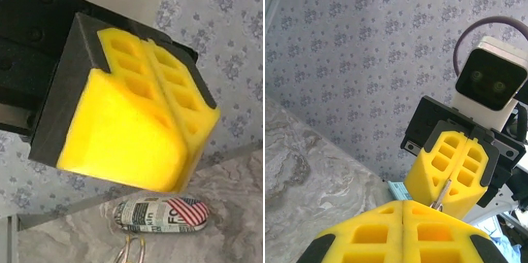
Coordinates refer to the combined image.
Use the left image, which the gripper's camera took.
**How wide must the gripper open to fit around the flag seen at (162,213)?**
The flag seen at (162,213): about 5.9 centimeters.

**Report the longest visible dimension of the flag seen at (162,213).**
Roughly 15.9 centimeters.

